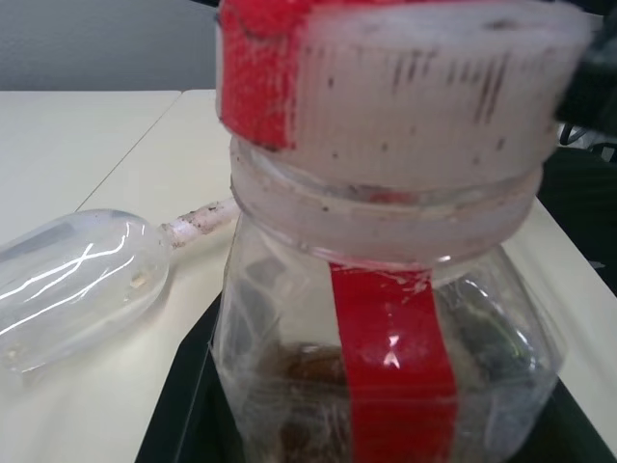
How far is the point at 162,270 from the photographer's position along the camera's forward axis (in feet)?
0.69

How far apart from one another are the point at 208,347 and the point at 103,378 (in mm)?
162

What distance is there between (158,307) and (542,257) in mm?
235

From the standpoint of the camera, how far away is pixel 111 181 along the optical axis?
35.2 centimetres

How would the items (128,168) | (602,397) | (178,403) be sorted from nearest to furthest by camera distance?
(178,403)
(602,397)
(128,168)

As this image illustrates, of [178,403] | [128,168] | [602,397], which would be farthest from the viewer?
[128,168]

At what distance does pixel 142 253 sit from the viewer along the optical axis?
0.669 feet

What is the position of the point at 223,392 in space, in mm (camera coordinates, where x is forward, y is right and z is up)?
(64, -14, -26)

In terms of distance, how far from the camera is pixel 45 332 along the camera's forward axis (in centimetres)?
18.6

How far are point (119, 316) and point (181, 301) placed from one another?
3.6cm

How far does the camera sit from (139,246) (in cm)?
20.3

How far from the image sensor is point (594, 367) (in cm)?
18.9

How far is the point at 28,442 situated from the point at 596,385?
0.27 m

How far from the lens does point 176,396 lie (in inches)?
2.38

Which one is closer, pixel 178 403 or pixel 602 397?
pixel 178 403

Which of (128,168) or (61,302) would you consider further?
(128,168)

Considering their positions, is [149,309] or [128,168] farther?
[128,168]

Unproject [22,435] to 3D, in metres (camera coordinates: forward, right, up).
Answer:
(0.171, -0.129, -0.090)

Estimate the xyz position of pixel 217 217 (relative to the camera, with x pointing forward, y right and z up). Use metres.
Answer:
(0.219, -0.052, 0.010)

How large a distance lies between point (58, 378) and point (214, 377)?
0.18 meters

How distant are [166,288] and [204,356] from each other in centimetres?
18.2

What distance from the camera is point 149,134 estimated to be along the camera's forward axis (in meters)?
0.43

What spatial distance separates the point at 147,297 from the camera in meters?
0.21
